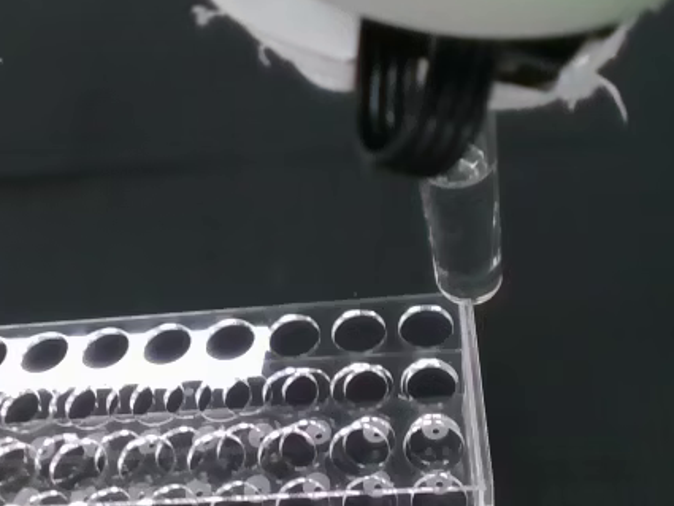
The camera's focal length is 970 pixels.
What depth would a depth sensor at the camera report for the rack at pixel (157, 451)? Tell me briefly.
Around 35.4 centimeters.
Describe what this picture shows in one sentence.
A gripper holds a clear test tube near the corner of a transparent rack with rows of round holes, against a dark background.
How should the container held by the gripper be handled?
Hold it gently and keep it upright so it doesn't break or spill any liquid inside.
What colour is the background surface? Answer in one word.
Black
